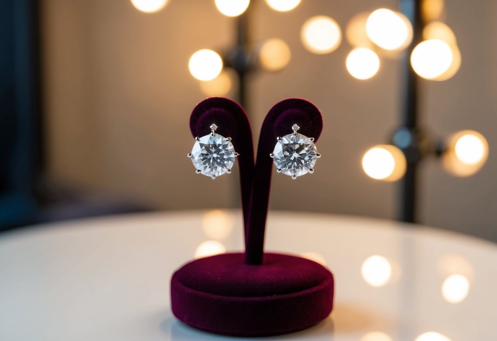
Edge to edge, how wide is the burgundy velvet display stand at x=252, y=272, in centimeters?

The width of the burgundy velvet display stand at x=252, y=272 is 4.7 cm.

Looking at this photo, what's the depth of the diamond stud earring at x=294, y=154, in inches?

The estimated depth of the diamond stud earring at x=294, y=154 from the camera is 9.5 in.

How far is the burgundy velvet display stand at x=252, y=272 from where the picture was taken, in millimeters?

Seen from the camera, the burgundy velvet display stand at x=252, y=272 lies at a depth of 245 mm.

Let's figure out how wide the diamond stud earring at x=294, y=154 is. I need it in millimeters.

The diamond stud earring at x=294, y=154 measures 16 mm across.

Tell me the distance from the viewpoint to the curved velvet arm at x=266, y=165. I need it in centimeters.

The distance from the camera to the curved velvet arm at x=266, y=165 is 25.0 cm.

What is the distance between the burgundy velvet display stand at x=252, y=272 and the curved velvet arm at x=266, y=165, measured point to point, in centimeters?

The Euclidean distance from the burgundy velvet display stand at x=252, y=272 to the curved velvet arm at x=266, y=165 measures 3.4 cm.

